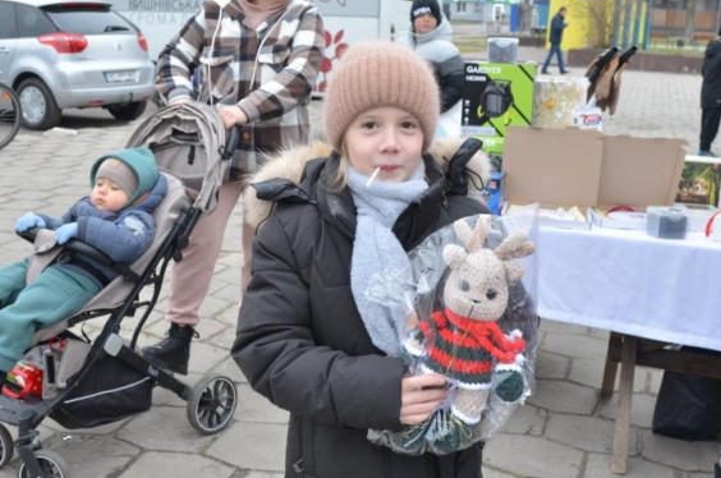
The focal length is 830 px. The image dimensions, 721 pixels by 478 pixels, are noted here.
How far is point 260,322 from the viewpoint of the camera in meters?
1.66

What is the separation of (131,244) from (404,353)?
181cm

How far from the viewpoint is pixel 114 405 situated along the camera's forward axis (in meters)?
3.23

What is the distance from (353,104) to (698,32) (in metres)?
64.1

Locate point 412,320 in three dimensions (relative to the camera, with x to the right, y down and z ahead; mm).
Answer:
(96, 151, 1551)

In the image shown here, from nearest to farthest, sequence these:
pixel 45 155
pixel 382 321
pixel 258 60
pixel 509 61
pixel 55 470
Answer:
1. pixel 382 321
2. pixel 55 470
3. pixel 258 60
4. pixel 509 61
5. pixel 45 155

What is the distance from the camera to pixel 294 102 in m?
3.66

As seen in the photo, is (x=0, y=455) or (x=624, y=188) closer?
(x=0, y=455)

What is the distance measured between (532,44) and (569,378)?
37.9m

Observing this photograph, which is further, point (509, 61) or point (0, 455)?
point (509, 61)

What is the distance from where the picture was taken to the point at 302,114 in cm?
396

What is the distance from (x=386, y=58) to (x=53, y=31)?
10748mm

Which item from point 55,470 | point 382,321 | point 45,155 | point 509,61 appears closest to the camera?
point 382,321

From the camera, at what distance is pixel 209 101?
3892 mm

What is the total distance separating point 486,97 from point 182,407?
2.34m

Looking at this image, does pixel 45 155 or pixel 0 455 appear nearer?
pixel 0 455

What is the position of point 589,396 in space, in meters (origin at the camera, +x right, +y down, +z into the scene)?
(1.11, 0.77, 4.05)

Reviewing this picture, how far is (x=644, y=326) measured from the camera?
3.28 meters

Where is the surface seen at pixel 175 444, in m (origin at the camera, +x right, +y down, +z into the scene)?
(-0.77, 0.85, 3.47)

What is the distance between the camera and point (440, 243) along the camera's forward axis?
5.18 feet

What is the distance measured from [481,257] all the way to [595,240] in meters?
1.93

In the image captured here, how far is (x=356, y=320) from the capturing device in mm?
1695

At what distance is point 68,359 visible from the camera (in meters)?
3.09
